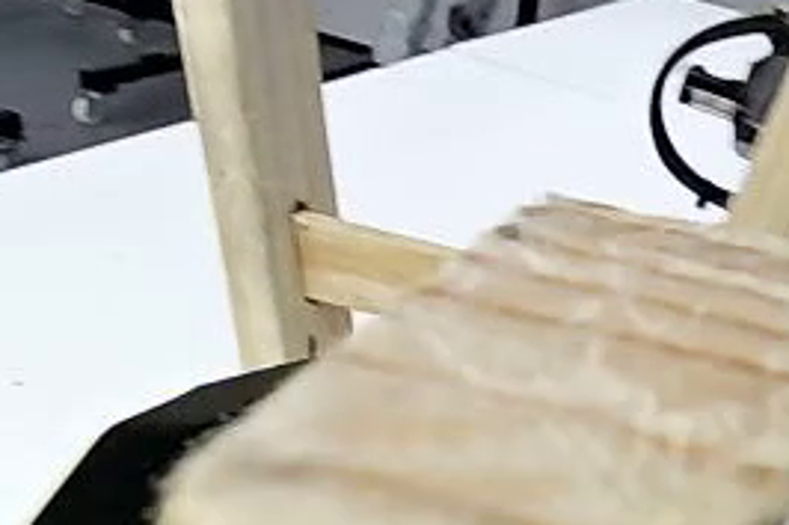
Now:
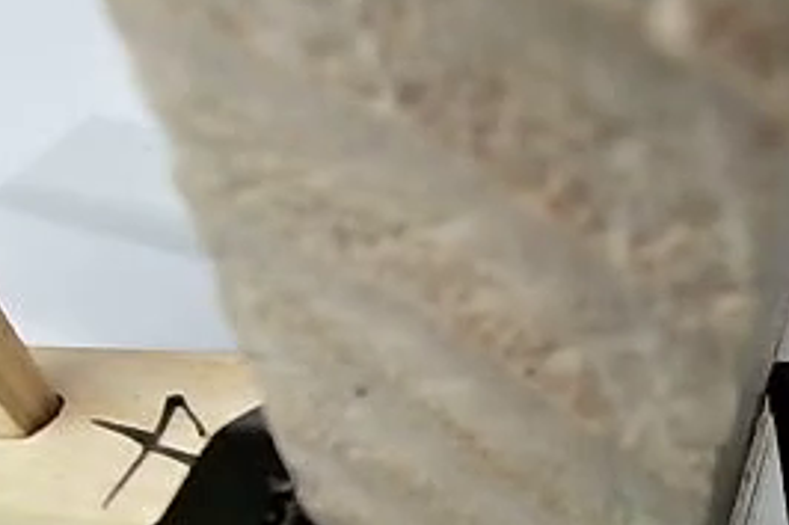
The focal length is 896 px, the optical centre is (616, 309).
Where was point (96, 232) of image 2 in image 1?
out of view
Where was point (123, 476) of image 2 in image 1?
out of view
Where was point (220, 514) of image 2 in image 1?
on the gripper
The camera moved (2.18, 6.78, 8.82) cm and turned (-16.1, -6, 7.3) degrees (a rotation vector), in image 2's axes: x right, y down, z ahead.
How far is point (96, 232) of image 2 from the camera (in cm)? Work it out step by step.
Same point in image 1: out of view, so can't triangulate
Depth ≈ 24.1 cm
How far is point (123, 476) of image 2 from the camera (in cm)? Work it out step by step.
Same point in image 1: out of view, so can't triangulate
Depth ≈ 16.4 cm
